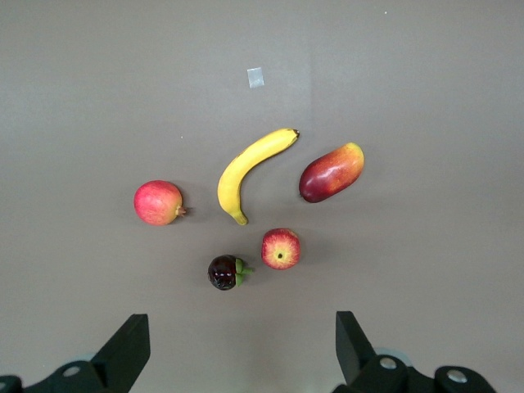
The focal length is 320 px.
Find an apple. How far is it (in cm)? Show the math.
Position in the image: (281, 243)
Opposite edges: (280, 228), (280, 269)
Span in pixels = 269 - 228 = 41 px
Real span ≈ 7.0 cm
Depth = focal length * real span / span in pixels = 320 * 7.0 / 41 = 54.6 cm
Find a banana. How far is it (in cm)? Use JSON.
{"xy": [277, 141], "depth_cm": 52.2}
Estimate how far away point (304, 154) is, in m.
0.551
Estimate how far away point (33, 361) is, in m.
0.687
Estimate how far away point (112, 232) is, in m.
0.607
